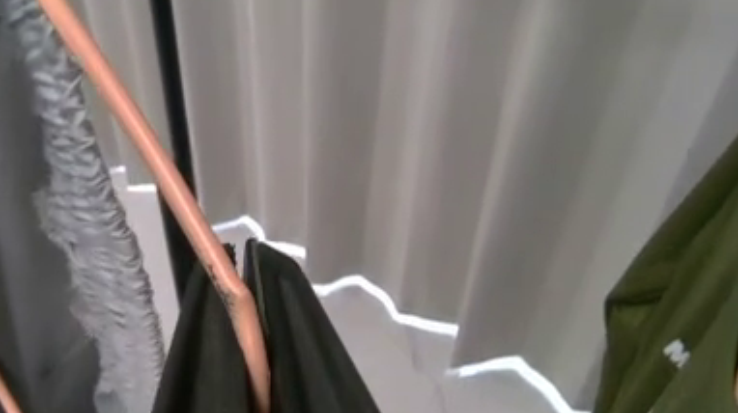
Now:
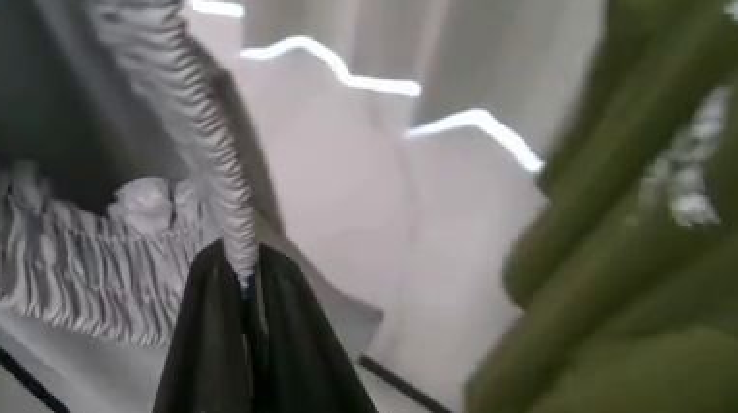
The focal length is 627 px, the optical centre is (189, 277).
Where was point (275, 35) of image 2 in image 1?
[333, 275]
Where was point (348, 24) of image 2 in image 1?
[397, 272]
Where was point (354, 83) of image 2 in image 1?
[403, 320]
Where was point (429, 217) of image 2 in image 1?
out of view
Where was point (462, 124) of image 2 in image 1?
[502, 368]
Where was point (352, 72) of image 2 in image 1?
[401, 311]
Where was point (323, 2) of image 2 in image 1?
[375, 252]
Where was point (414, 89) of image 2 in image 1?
[456, 333]
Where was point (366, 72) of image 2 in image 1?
[414, 312]
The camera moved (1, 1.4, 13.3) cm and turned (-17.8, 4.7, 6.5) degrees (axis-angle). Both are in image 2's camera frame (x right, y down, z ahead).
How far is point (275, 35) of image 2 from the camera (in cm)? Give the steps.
Match in image 1: (333, 275)
Lens distortion: small
With the camera's turn undone = (333, 275) rotated by (17.8, -4.7, -6.5) degrees = (273, 61)
Disparity in y = 61 - 35 = 26 px
Pixels from centre = 61 - 277 = -216 px
Depth = (focal length × move down - pixels from centre × move ahead) / disparity = (627 × 1.4 - (-216) × 13.3) / 26 = (877.8 - (-2872.8)) / 26 = 3750.6 / 26 = 144.3 cm
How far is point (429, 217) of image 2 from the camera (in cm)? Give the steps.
Match in image 1: out of view, so can't triangulate
Depth by eye ≈ 119.0 cm
